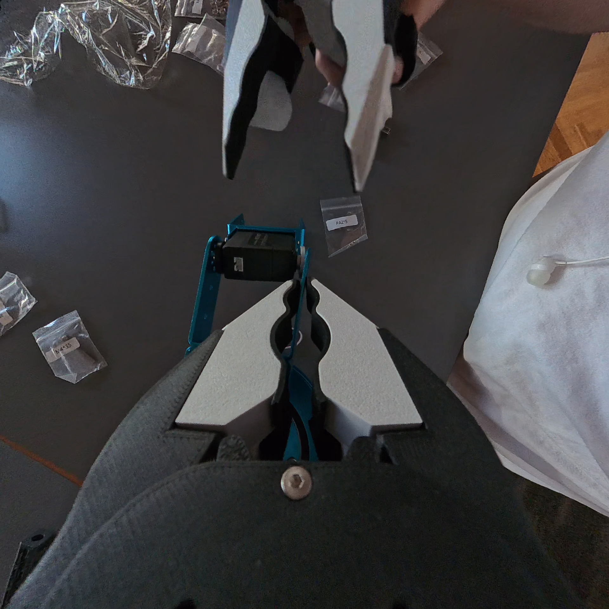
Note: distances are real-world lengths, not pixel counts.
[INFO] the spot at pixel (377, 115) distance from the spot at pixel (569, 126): 2.047 m
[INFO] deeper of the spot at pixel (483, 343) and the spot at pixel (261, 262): The spot at pixel (483, 343)
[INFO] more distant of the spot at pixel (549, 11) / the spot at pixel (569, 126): The spot at pixel (569, 126)
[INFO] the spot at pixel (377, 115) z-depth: 0.134 m
